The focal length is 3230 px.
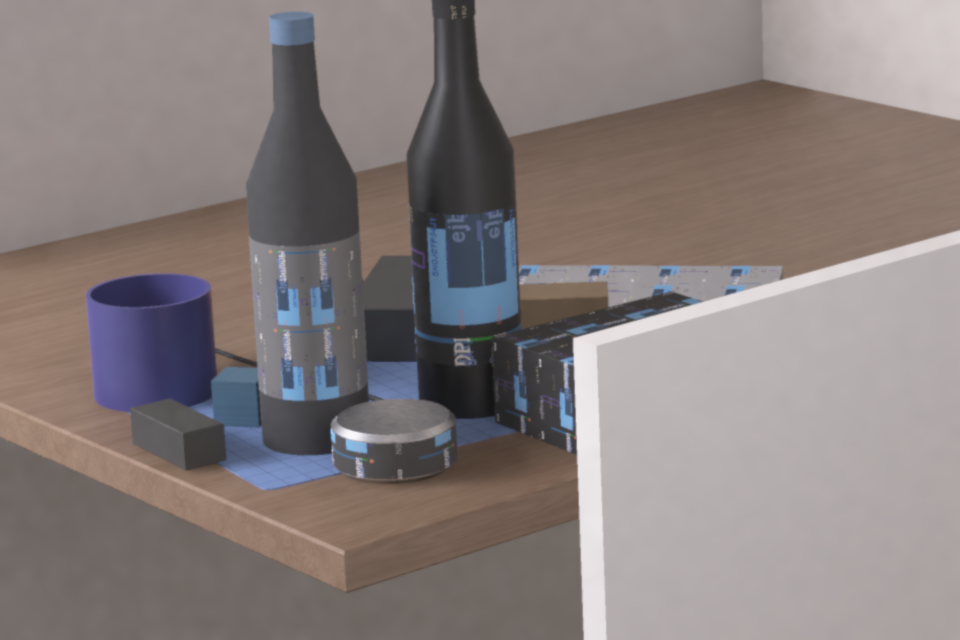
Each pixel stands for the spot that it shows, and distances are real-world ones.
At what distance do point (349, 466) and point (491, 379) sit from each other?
6.31 inches

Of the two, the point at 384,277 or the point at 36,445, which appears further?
the point at 384,277

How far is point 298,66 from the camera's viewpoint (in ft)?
7.148

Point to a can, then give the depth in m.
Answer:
[394, 441], 2.158 m

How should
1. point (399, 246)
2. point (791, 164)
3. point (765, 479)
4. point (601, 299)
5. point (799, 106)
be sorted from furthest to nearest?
point (799, 106) → point (791, 164) → point (399, 246) → point (601, 299) → point (765, 479)

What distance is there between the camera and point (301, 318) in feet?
7.234

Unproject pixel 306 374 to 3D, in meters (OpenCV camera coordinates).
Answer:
(-0.119, 0.037, 2.217)

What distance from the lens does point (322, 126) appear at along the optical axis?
7.198 ft

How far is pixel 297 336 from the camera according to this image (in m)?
2.209

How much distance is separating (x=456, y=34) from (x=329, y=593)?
974 millimetres

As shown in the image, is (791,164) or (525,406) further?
(791,164)

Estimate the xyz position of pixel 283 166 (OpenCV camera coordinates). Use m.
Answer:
(-0.133, -0.104, 2.184)

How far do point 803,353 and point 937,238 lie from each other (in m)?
0.137

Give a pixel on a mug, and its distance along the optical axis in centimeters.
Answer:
[151,340], 232.5 centimeters

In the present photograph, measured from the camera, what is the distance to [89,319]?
92.56 inches

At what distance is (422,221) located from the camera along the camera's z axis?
2.266m

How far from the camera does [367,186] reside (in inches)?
116.27

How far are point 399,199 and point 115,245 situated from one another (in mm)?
270

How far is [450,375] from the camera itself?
228.9cm
